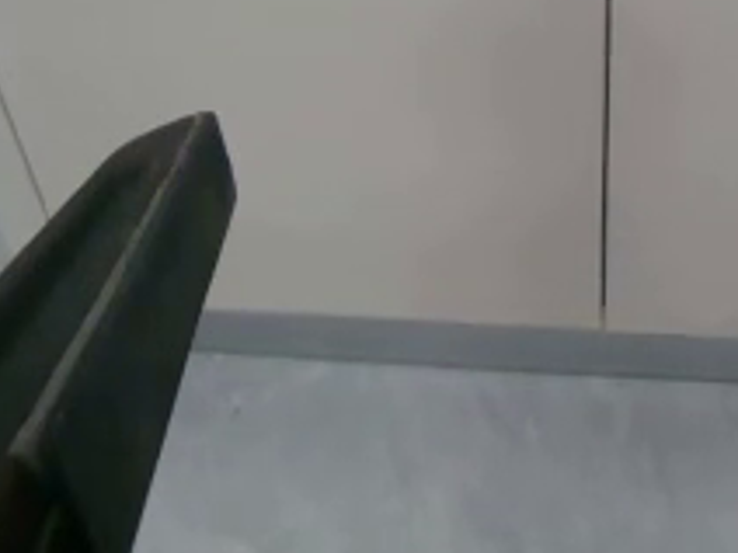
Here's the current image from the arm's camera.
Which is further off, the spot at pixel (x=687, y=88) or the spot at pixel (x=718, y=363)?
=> The spot at pixel (x=718, y=363).
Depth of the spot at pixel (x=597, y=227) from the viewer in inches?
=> 31.7 in.
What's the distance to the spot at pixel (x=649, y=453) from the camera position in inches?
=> 36.7 in.
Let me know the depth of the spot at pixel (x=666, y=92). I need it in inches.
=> 27.8 in.
